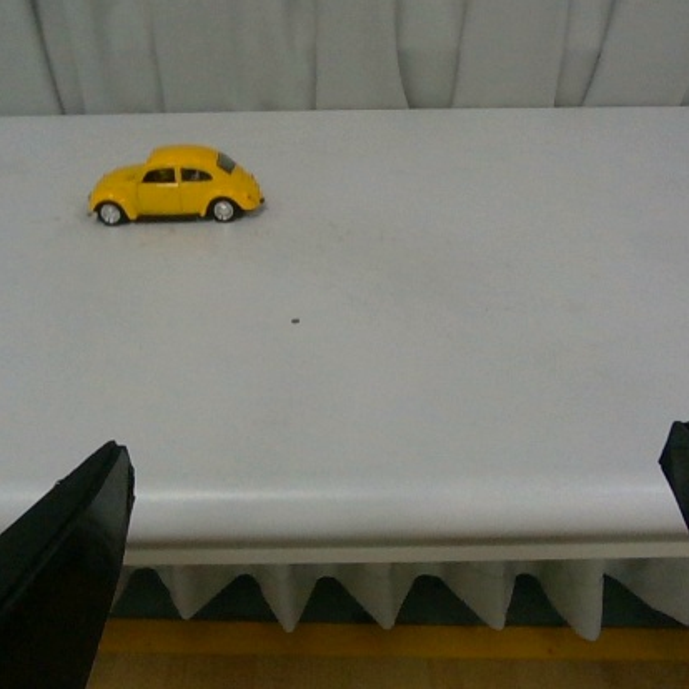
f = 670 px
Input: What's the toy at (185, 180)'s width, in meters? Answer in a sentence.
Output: The toy at (185, 180) is approximately 0.054 m in width.
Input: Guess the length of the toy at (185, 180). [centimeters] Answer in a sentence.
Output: From one end to the other, the toy at (185, 180) is roughly 12.1 cm.
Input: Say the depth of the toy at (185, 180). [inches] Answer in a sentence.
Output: The toy at (185, 180) has a depth from the camera of 18.9 in.
